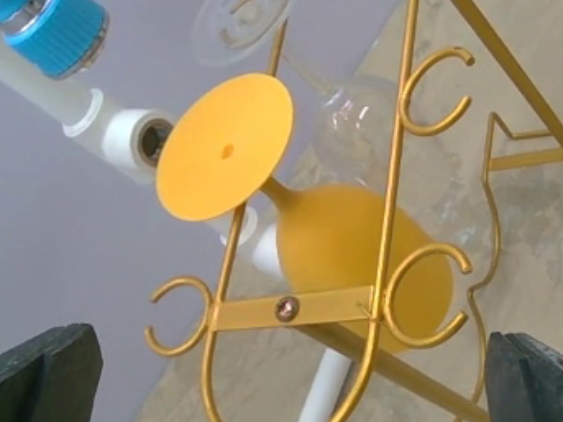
camera-nearest of the spot at pixel (28, 4) and the spot at pixel (509, 296): the spot at pixel (28, 4)
the spot at pixel (552, 222) depth (from camera): 56.9 cm
the spot at pixel (466, 339) z-depth: 56.0 cm
3D distance between the spot at pixel (552, 222) and the spot at pixel (219, 163): 35.8 cm
